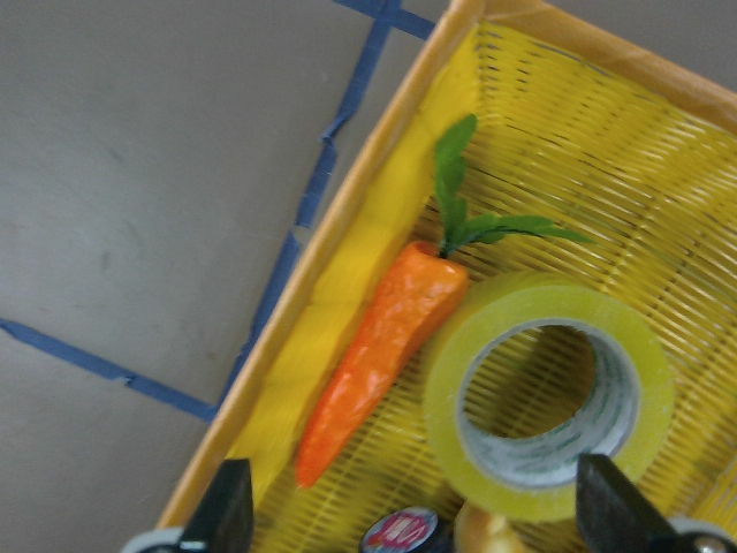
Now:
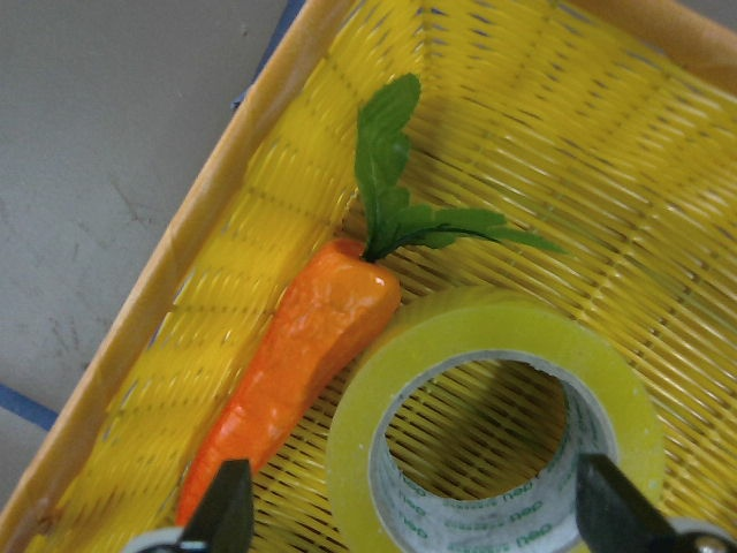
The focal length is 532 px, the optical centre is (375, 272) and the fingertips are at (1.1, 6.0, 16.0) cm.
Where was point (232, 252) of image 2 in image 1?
[346, 260]
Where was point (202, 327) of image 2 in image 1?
[322, 318]
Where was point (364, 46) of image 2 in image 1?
[441, 100]
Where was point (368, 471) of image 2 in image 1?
[456, 414]
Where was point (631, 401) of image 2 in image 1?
[648, 349]
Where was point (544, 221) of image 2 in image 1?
[571, 217]
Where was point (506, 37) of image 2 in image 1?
[544, 84]
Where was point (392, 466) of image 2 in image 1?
[463, 414]
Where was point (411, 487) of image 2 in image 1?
[477, 431]
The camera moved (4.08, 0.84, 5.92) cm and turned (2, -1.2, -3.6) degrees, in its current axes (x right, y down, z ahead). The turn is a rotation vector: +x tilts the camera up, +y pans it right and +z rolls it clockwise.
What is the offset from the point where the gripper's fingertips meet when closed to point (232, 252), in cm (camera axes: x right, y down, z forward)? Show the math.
Match in image 1: (346, 260)
Lens distortion: small
With the camera's turn undone = (346, 260) rotated by (-2, 1.2, 3.6) degrees = (357, 277)
Parallax in x = 357 − 232 = 125 px
Pixels from centre = 357 − 375 = -18 px
Depth = (focal length × move right − pixels from centre × move ahead) ÷ parallax = (532 × 4.08 − (-18) × 5.92) ÷ 125 = (2170.56 − (-106.56)) ÷ 125 = 2277.12 ÷ 125 = 18.2 cm
Right of the camera = (x − centre x) × depth ÷ focal length = (232 − 375) × 18.2 ÷ 532 = -4.9 cm
Down from the camera = (y − centre y) × depth ÷ focal length = (252 − 272) × 18.2 ÷ 532 = -0.7 cm
From the fingertips = (right, down, depth) − fingertips = (-4.9, -0.7, 18.2) − (1.1, 6.0, 16.0) = (-6.0, -6.7, 2.2) cm
Between the fingers? no
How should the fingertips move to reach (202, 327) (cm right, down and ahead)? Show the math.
Match in image 1: (322, 318)
Lens distortion: small
With the camera's turn undone = (322, 318) rotated by (-2, 1.2, 3.6) degrees = (330, 334)
Parallax in x = 330 − 202 = 128 px
Pixels from centre = 330 − 375 = -45 px
Depth = (focal length × move right − pixels from centre × move ahead) ÷ parallax = (532 × 4.08 − (-45) × 5.92) ÷ 128 = (2170.56 − (-266.4)) ÷ 128 = 2436.96 ÷ 128 = 19.0 cm
Right of the camera = (x − centre x) × depth ÷ focal length = (202 − 375) × 19.0 ÷ 532 = -6.2 cm
Down from the camera = (y − centre y) × depth ÷ focal length = (327 − 272) × 19.0 ÷ 532 = 2.0 cm
From the fingertips = (right, down, depth) − fingertips = (-6.2, 2.0, 19.0) − (1.1, 6.0, 16.0) = (-7.3, -4.0, 3.0) cm
Between the fingers? no
